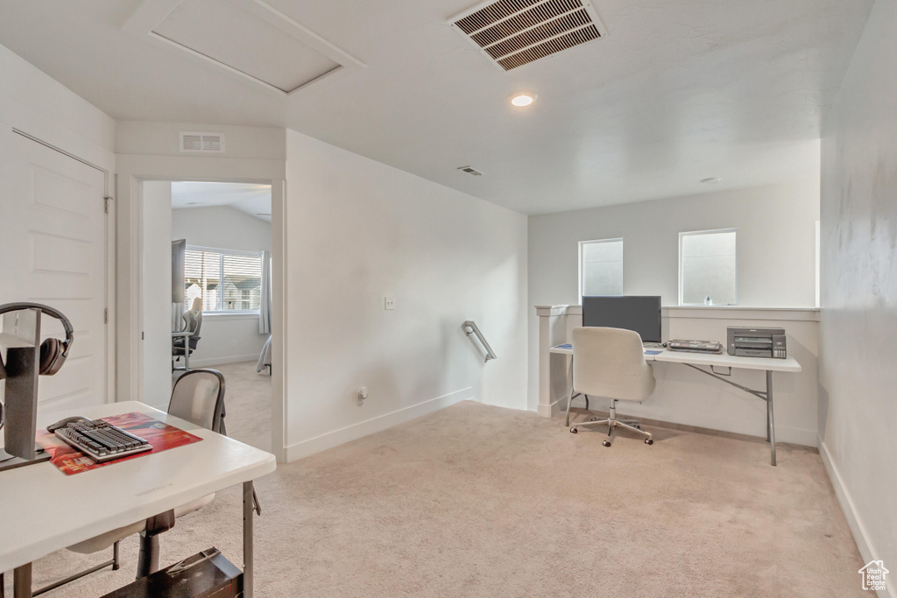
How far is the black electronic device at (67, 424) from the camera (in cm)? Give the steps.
Opposite edges: (47, 430), (89, 418)
Physical span: about 15.3 cm
Span in the image = sqrt((89 - 47)^2 + (430 - 418)^2) = 44 px
Focal length: about 430 px
Depth = focal length * physical span / span in the image = 430 * 15.3 / 44 = 149.5 cm
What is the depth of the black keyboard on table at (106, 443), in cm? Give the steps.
Opposite edges: (47, 428), (152, 447)
Physical span: about 32.2 cm
Span in the image = sqrt((152 - 47)^2 + (447 - 428)^2) = 107 px
Depth = focal length * physical span / span in the image = 430 * 32.2 / 107 = 129.4 cm
